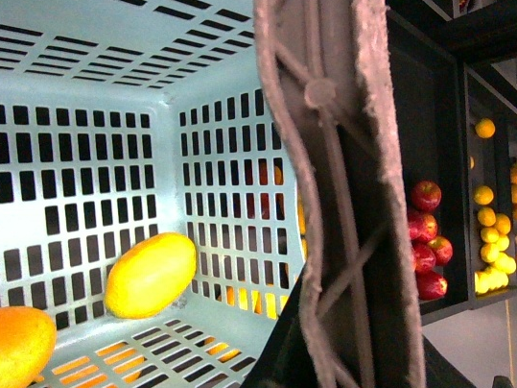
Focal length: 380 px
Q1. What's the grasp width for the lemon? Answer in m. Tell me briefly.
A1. Just about 0.057 meters.

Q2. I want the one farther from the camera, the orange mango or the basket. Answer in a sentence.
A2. The basket is more distant.

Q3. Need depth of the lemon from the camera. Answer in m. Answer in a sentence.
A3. The depth is 0.306 meters.

